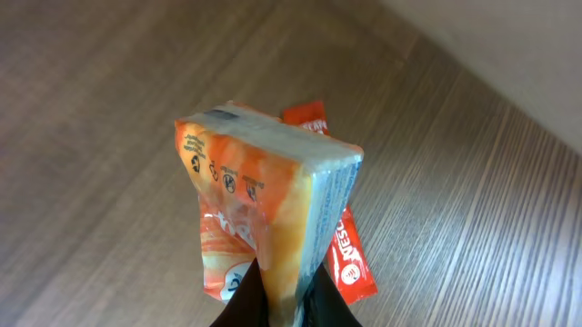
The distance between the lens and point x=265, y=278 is 2.7 inches.
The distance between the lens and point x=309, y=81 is 9.9 inches.
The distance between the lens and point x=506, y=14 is 9.5 inches.
